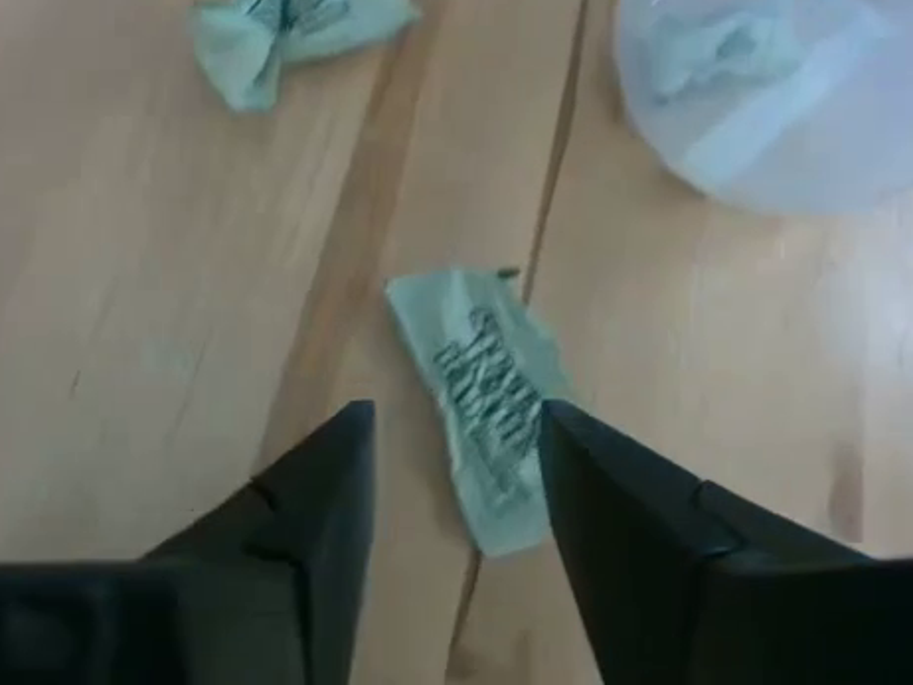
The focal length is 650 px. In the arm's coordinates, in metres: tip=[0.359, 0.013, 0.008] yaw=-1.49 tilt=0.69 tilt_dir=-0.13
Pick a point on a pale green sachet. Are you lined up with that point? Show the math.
Pale green sachet: at (483, 350)
Going straight down, the gripper lands at: (449, 447)
Offset right in the image ~ 0.007 m
Offset up in the image ~ 0.020 m
Image right, in the arm's axes = (cos(yaw), sin(yaw)) = (cos(-1.49), sin(-1.49)) = (0.081, -0.997)
Image up, in the arm's axes = (-sin(yaw), cos(yaw)) = (0.997, 0.081)
Move = offset right * image right + offset up * image up = 0.007 * (0.081, -0.997) + 0.020 * (0.997, 0.081) = (0.021, -0.005) m
Goal = tip + move = (0.359, 0.013) + (0.021, -0.005) = (0.380, 0.008) m
Length of the move = sqrt(0.021**2 + (-0.005)**2) = 0.022 m
Lined up (within 0.02 m)? 0.022 >= 0.02, so no
